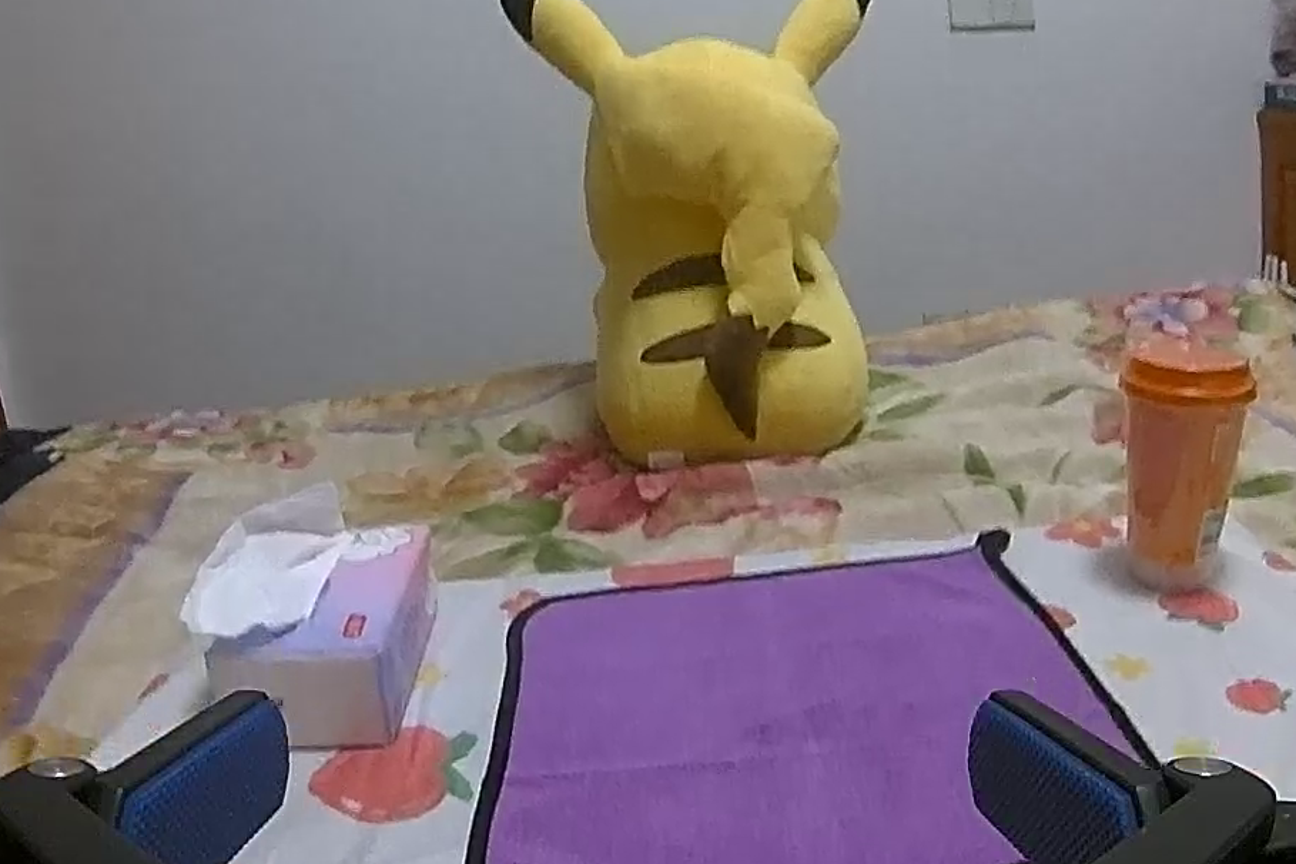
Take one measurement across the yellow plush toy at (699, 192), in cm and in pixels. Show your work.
Physical size ≈ 35.2 cm
Opposite edges: (690, 38), (716, 458)
Size in the image = sqrt((716 - 690)^2 + (458 - 38)^2) = 421 px
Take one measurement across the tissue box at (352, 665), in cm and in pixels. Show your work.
Physical size ≈ 7.3 cm
Opposite edges: (315, 606), (394, 733)
Size in the image = sqrt((394 - 315)^2 + (733 - 606)^2) = 150 px
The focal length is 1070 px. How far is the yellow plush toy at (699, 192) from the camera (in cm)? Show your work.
Distance from the camera = focal length * physical size / size in the image = 1070 * 35.2 / 421 = 89.5 cm
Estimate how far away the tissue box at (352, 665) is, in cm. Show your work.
Distance from the camera = focal length * physical size / size in the image = 1070 * 7.3 / 150 = 52.1 cm
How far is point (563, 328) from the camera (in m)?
1.885
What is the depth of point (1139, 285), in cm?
190.9
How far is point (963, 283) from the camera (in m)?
1.900
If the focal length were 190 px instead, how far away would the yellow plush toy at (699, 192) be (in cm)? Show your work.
Distance from the camera = focal length * physical size / size in the image = 190 * 35.2 / 421 = 15.9 cm
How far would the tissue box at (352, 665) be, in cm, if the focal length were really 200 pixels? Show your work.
Distance from the camera = focal length * physical size / size in the image = 200 * 7.3 / 150 = 9.7 cm
